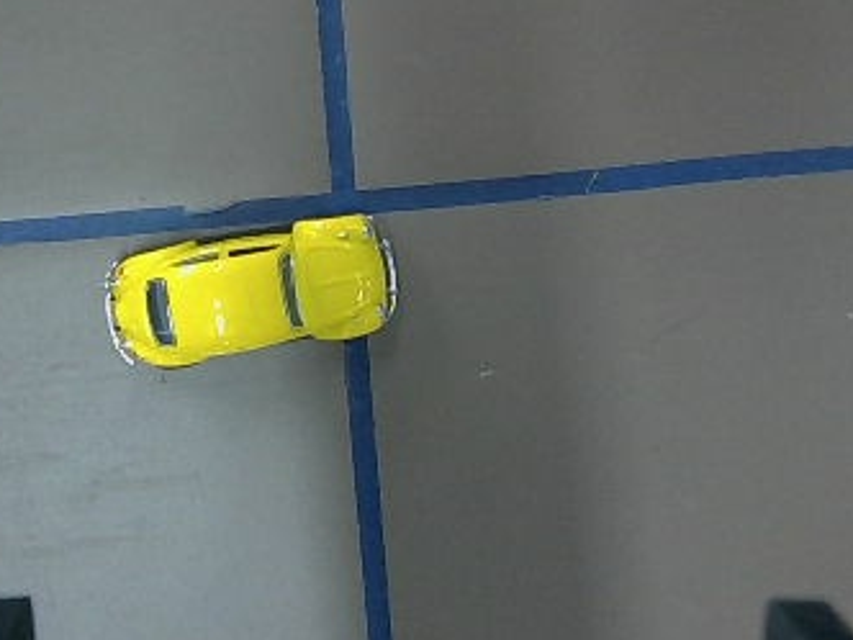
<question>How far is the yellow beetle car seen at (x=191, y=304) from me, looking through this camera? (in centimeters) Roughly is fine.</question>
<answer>44 centimeters</answer>
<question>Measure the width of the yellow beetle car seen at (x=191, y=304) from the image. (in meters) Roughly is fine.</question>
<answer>0.04 meters</answer>
